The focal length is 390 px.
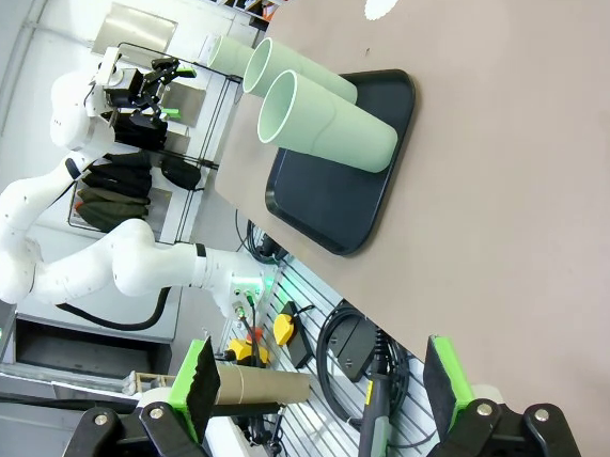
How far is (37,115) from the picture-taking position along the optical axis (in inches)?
132.62

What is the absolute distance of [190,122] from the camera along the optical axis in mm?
3994

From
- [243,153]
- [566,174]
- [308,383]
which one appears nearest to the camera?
[566,174]

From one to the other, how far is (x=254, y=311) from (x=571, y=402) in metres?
0.79

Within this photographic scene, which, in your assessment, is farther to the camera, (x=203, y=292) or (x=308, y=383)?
(x=203, y=292)

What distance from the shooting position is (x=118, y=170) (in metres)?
3.61

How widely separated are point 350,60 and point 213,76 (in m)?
3.79

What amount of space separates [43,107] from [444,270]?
4.43 metres

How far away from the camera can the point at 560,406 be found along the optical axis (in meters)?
0.23

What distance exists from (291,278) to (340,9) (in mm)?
606

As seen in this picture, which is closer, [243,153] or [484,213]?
[484,213]

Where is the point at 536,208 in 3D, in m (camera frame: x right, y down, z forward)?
(0.201, -0.018, 0.296)

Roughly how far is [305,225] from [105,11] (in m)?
4.24

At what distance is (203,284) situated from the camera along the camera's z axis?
958 millimetres

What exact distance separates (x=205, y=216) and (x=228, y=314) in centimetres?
322.5

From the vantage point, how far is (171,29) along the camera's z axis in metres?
3.70

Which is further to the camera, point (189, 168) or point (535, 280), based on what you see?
point (189, 168)

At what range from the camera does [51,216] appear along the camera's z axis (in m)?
3.72

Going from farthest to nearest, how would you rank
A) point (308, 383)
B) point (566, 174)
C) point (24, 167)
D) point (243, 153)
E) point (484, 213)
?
point (24, 167)
point (243, 153)
point (308, 383)
point (484, 213)
point (566, 174)

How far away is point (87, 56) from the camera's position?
3.43 metres

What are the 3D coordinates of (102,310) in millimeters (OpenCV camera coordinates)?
(-2449, 970, 4164)

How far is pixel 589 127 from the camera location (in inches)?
10.20

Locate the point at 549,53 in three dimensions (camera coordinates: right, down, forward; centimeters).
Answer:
(23.7, -17.2, 29.7)
